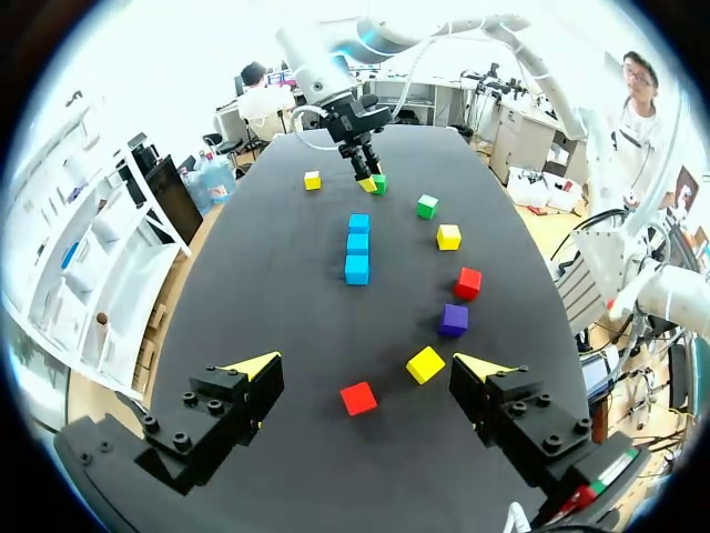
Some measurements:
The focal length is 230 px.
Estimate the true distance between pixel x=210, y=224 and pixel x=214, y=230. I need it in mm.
Roughly 1576mm.
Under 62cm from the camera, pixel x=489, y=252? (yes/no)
Yes
